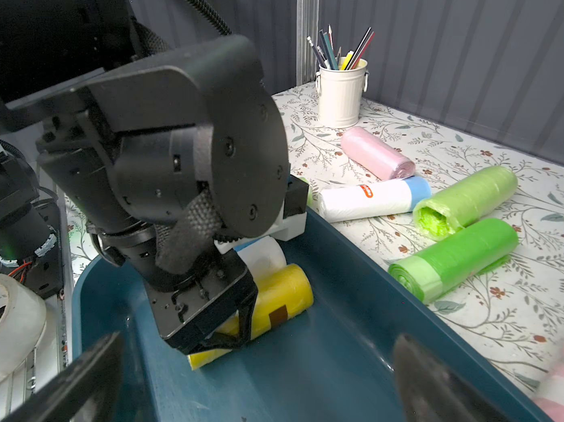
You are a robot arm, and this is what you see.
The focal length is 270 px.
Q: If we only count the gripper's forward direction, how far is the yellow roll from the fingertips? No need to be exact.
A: Around 0.13m.
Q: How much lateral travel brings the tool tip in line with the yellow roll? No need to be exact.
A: 0.02m to the right.
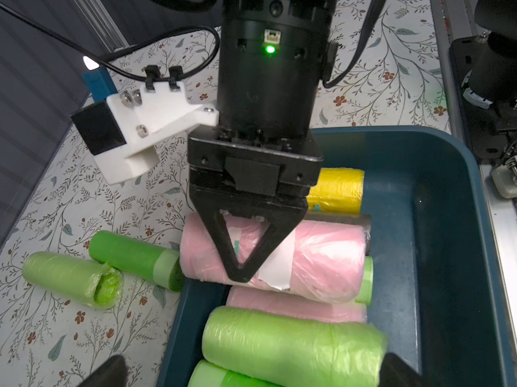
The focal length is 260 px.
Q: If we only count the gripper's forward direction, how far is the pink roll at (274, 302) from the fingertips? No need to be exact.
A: Around 0.12m.
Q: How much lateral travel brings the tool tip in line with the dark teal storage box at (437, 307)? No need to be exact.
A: 0.17m to the right.
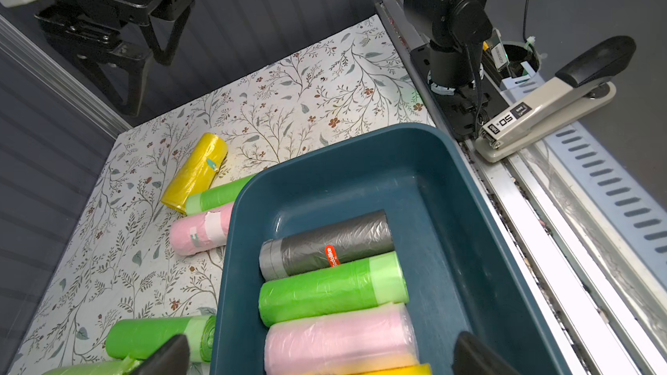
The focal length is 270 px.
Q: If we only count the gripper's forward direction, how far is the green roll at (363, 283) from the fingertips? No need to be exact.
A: Around 0.12m.
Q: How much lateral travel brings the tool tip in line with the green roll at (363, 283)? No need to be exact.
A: 0.04m to the right.
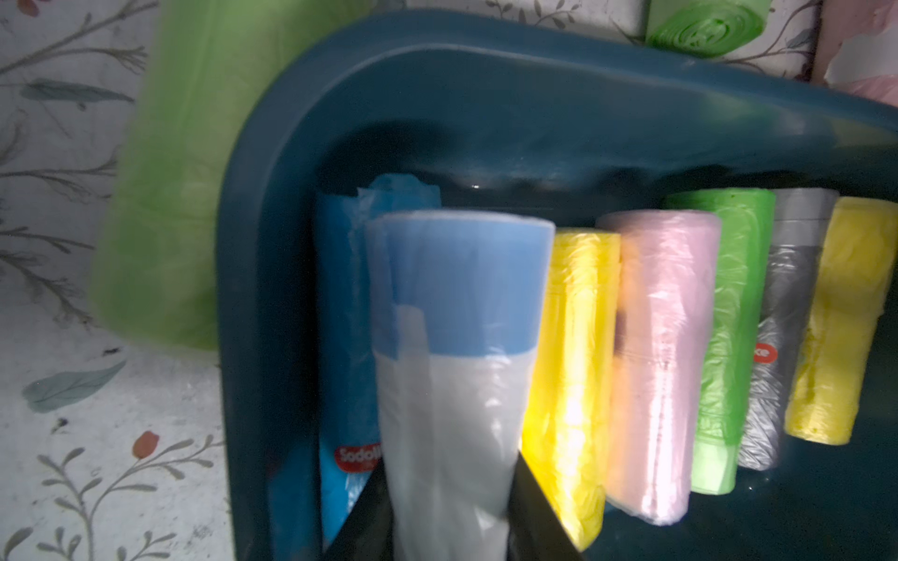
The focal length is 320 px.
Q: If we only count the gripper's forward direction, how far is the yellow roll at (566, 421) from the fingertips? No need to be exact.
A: Around 0.03m.
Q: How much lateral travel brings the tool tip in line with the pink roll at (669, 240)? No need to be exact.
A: 0.09m to the right.
